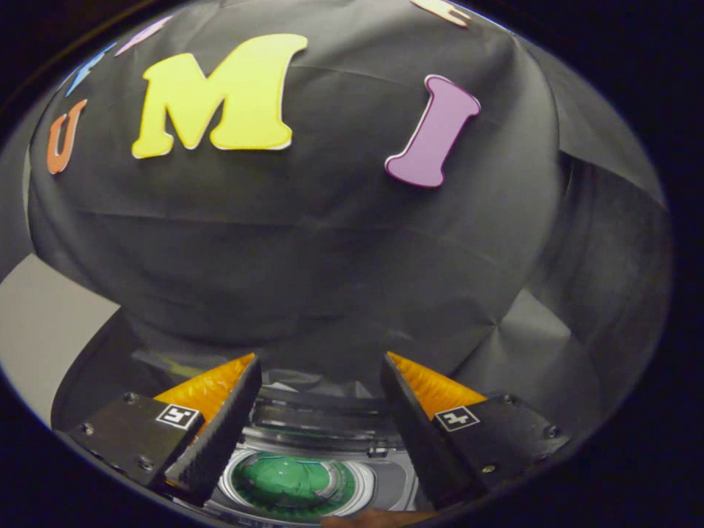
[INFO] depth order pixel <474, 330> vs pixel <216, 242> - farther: pixel <474, 330>
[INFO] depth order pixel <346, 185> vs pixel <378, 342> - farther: pixel <378, 342>
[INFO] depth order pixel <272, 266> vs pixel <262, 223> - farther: pixel <272, 266>
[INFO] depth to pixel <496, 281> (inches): 19.7
